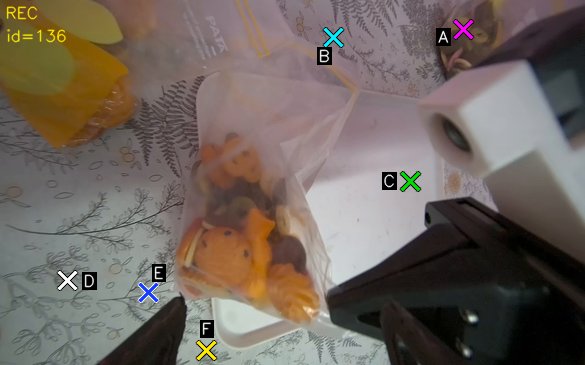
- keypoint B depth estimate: 27.3 centimetres.
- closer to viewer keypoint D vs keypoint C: Keypoint D.
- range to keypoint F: 20.5 centimetres.
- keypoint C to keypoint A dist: 24.5 centimetres.
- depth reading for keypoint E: 18.9 centimetres.
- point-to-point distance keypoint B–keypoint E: 34.8 centimetres.
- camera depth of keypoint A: 32.8 centimetres.
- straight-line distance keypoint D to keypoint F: 13.5 centimetres.
